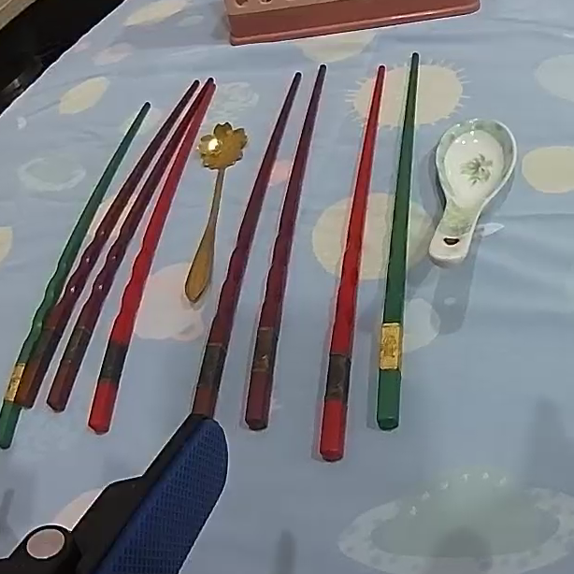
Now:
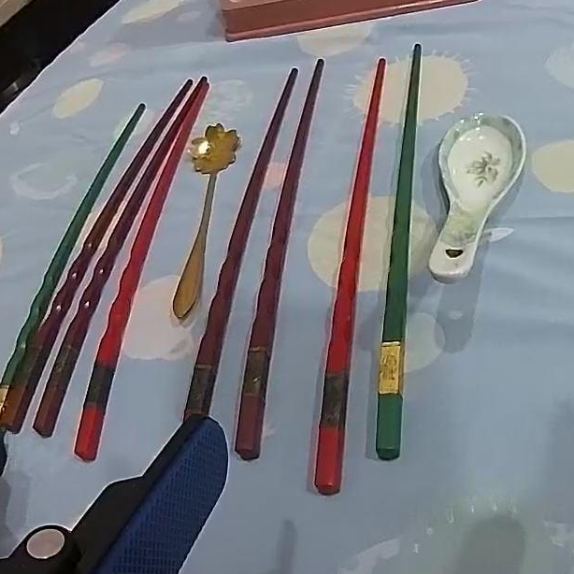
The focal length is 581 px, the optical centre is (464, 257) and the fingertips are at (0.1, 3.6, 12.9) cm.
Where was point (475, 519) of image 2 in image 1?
[467, 485]
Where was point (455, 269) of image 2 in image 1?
[454, 255]
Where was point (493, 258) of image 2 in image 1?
[484, 251]
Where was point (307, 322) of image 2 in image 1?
[312, 307]
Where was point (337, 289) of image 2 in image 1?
[339, 277]
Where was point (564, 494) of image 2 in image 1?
[549, 464]
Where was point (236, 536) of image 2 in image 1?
[244, 500]
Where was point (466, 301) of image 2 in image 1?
[459, 289]
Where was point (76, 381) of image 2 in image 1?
[89, 360]
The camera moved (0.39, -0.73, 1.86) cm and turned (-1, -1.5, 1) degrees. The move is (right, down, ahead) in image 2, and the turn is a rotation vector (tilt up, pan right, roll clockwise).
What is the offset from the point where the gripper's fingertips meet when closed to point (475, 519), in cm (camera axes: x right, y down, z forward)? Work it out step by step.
In image 1: (467, 485)
Lens distortion: too large to triangulate
Estimated depth: about 15.8 cm
Right of the camera: about 0.3 cm
Down from the camera: about 7.7 cm
From the fingertips = (right, down, depth) - fingertips = (0.3, 7.7, 15.8) - (0.1, 3.6, 12.9) = (0.2, 4.1, 2.9) cm
Between the fingers? no
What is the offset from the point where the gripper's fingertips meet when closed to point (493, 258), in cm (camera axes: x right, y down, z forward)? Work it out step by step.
In image 1: (484, 251)
Lens distortion: small
Without the rotation = (484, 251) rotated by (1, 1.5, -1) degrees = (499, 240)
Disparity in y = 240 - 258 = -18 px
Pixels from centre = 240 - 257 = -17 px
Depth = (focal length * move down - pixels from centre * move ahead) / disparity = (581 * (-0.73) - (-17) * 1.86) / (-18) = (-424.13 - (-31.62)) / (-18) = -392.51 / (-18) = 21.8 cm
Right of the camera = (x - centre x) * depth / focal length = (493 - 464) * 21.8 / 581 = 1.1 cm
Down from the camera = (y - centre y) * depth / focal length = (258 - 257) * 21.8 / 581 = 0.0 cm
From the fingertips = (right, down, depth) - fingertips = (1.1, 0.0, 21.8) - (0.1, 3.6, 12.9) = (1.0, -3.6, 8.9) cm
Between the fingers? no
